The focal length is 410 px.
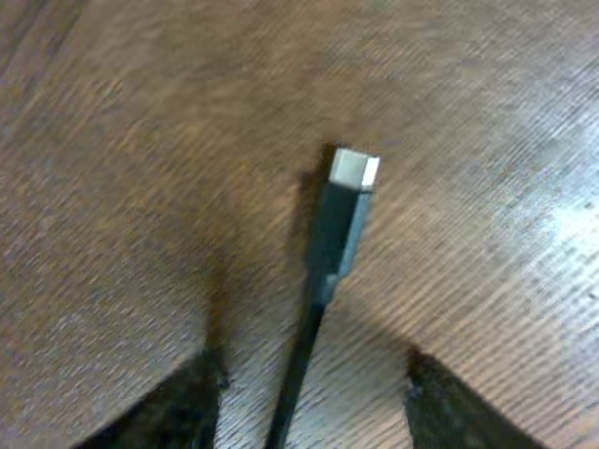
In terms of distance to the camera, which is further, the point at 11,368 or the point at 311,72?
the point at 11,368

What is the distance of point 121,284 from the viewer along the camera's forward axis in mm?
99

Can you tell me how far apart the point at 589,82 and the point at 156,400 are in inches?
4.05

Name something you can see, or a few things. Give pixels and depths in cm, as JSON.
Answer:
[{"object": "charger", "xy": [332, 243], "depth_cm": 8.4}]

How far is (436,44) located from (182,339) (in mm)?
89

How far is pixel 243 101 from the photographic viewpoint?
8.6 centimetres

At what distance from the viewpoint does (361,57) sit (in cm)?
8.2

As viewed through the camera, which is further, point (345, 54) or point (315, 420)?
point (315, 420)

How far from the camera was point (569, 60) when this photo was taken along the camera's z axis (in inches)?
3.12

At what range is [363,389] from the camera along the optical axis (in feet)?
0.334

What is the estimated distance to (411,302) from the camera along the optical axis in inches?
3.74

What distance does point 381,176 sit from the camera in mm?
88

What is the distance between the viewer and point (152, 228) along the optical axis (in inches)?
3.73

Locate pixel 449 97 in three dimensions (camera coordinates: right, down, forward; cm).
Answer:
(3.1, -2.6, 8.3)

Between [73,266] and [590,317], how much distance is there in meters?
0.124

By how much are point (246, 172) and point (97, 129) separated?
33mm

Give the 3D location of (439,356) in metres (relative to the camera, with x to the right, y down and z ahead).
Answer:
(0.035, 0.032, 0.098)
